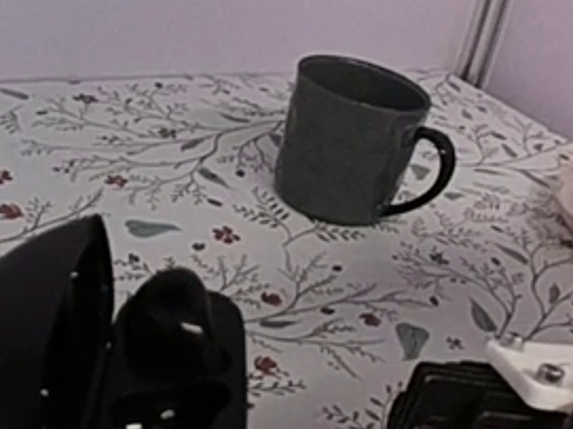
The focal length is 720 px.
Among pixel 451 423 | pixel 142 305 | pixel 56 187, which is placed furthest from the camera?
pixel 56 187

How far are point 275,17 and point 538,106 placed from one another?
0.37 metres

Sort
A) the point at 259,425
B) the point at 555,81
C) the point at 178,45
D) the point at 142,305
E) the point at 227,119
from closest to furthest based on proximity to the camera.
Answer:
the point at 142,305, the point at 259,425, the point at 227,119, the point at 178,45, the point at 555,81

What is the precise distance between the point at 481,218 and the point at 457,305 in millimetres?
130

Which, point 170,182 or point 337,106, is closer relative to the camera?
point 337,106

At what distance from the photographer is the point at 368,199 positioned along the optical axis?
464 millimetres

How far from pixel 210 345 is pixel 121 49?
1.719ft

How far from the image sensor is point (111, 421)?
0.09m

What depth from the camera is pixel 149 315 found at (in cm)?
9.9

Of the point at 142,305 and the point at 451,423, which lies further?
the point at 451,423

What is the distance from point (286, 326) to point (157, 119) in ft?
0.79

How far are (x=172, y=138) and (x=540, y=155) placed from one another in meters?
0.38

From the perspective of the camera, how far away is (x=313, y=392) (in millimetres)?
330

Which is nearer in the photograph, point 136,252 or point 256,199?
point 136,252

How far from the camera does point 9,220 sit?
1.239 feet

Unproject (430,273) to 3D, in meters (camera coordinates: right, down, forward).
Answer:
(0.090, 0.038, 0.448)

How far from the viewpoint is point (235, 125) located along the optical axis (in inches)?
22.47

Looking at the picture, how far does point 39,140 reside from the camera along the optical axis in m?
0.47

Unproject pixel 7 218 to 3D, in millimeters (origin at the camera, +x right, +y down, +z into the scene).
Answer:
(-154, 4, 380)

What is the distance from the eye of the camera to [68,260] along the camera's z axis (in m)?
0.09

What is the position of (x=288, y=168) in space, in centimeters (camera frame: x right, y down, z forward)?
(0.1, -3.0, 46.9)

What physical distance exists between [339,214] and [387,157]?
50 millimetres

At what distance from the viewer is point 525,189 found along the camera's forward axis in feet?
2.00
